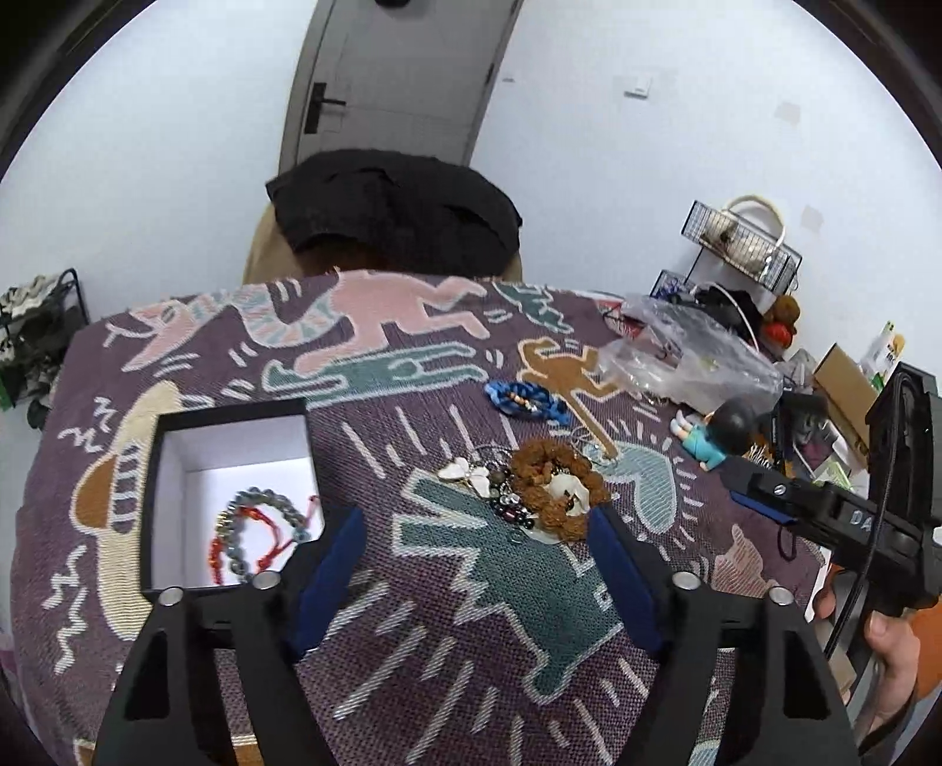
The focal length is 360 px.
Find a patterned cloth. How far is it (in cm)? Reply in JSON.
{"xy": [469, 644], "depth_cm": 18.0}
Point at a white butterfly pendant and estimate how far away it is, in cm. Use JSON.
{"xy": [459, 469], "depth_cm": 26.7}
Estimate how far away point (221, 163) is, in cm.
92.0
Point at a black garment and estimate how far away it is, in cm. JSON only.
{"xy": [433, 216], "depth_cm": 57.5}
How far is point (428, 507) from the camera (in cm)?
24.4
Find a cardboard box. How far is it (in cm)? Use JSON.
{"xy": [207, 456], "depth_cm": 19.7}
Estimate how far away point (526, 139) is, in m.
1.142
